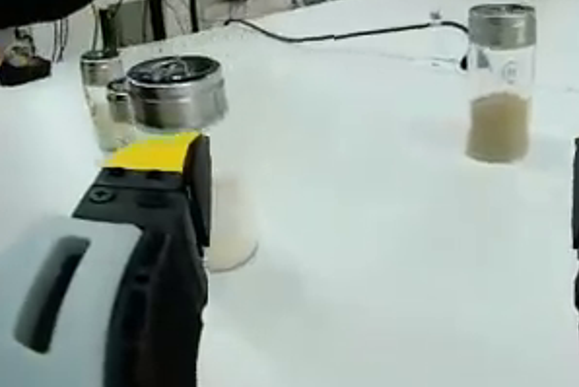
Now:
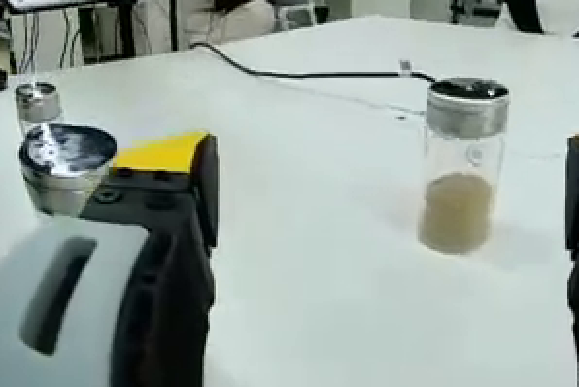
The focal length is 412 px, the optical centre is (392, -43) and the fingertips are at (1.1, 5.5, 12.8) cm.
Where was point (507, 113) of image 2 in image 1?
[536, 33]
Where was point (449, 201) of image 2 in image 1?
[491, 116]
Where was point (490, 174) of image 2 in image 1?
[524, 90]
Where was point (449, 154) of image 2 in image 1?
[487, 77]
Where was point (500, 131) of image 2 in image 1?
[531, 43]
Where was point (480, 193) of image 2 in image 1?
[518, 108]
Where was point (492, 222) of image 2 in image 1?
[530, 135]
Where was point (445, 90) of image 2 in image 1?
[483, 11]
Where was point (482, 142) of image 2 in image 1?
[517, 56]
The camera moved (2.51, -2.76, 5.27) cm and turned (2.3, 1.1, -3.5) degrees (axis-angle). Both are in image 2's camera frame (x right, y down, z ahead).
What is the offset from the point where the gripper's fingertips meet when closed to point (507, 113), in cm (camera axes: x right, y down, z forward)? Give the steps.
Match in image 1: (536, 33)
Lens distortion: too large to triangulate
Depth ~ 24.7 cm
Right of the camera ~ 7.5 cm
Down from the camera ~ 10.2 cm
From the fingertips = (right, down, depth) - fingertips = (7.5, 10.2, 24.7) - (1.1, 5.5, 12.8) = (6.4, 4.7, 11.9) cm
Is that point where the fingertips would close? no
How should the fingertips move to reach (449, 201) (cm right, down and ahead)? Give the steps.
Match in image 1: (491, 116)
Lens distortion: too large to triangulate
Depth ~ 23.9 cm
Right of the camera ~ 3.9 cm
Down from the camera ~ 16.4 cm
From the fingertips = (right, down, depth) - fingertips = (3.9, 16.4, 23.9) - (1.1, 5.5, 12.8) = (2.8, 10.9, 11.1) cm
Is that point where the fingertips would close? no
